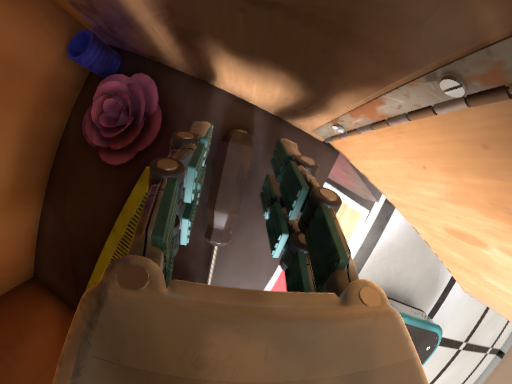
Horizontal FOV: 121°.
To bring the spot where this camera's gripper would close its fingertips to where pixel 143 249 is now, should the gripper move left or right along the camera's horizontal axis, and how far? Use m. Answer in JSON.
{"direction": "left", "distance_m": 0.020}

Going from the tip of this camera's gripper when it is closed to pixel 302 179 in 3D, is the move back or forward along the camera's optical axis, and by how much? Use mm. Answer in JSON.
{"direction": "back", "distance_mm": 35}

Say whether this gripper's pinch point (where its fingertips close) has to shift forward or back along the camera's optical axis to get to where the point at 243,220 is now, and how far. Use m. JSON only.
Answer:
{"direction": "forward", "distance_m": 0.051}

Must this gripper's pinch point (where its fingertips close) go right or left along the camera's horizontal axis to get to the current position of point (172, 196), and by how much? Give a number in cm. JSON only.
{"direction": "left", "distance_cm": 1.7}

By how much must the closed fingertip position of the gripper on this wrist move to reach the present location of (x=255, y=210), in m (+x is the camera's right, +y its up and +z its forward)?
(0.010, -0.025, 0.050)

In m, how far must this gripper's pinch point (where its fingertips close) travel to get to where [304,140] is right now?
0.075

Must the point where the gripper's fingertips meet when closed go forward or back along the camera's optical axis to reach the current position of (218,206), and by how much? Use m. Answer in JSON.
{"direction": "forward", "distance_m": 0.024}

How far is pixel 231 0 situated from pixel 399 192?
0.158 metres

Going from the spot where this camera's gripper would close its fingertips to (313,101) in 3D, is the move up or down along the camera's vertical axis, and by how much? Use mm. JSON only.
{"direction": "up", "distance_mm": 39}

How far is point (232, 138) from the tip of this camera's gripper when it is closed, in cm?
3.5

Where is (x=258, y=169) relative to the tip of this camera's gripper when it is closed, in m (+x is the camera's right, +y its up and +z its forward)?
(0.013, 0.009, 0.046)

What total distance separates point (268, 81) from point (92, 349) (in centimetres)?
13.4

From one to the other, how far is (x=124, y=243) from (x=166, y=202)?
0.518 ft

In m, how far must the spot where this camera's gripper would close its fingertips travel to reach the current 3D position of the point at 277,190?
0.026

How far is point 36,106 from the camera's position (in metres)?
0.134

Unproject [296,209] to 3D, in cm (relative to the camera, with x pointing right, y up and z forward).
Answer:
(1.9, -0.8, 11.3)

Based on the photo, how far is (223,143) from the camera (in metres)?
0.171

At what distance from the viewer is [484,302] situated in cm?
16.4

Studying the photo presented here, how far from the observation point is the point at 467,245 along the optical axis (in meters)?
0.118

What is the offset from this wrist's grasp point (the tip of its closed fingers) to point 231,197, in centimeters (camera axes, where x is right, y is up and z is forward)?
(-0.7, -1.3, 2.3)
